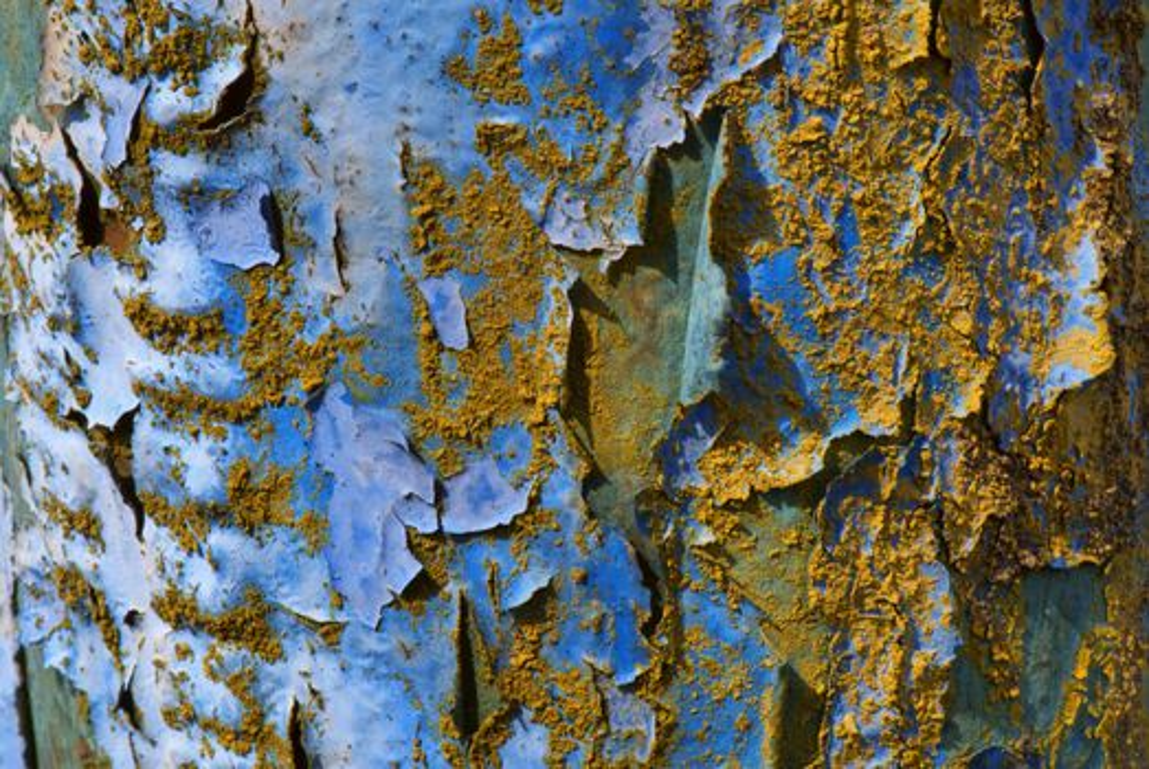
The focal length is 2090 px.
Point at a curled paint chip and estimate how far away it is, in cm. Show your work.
Position in the image: (370, 502)
Edge pixels: (341, 385), (376, 620)
Apparent span = sqrt((376 - 341)^2 + (620 - 385)^2) = 238 px
Actual span: about 3.1 cm
Distance = focal length * actual span / apparent span = 2090 * 3.1 / 238 = 27.2 cm
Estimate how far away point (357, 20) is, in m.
0.263
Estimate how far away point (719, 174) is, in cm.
26.3
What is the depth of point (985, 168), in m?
0.270
